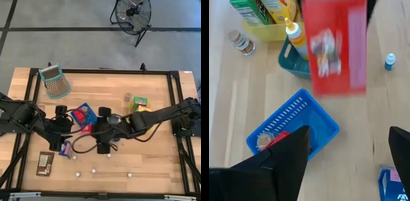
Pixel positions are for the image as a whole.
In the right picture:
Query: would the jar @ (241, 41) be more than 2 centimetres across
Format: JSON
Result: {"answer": true}
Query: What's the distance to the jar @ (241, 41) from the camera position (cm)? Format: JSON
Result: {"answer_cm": 44}
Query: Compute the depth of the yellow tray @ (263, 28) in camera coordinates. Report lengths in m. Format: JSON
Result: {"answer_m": 0.42}
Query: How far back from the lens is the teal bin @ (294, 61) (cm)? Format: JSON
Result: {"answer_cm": 43}
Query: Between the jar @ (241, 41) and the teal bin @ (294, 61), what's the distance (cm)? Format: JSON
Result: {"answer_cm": 14}
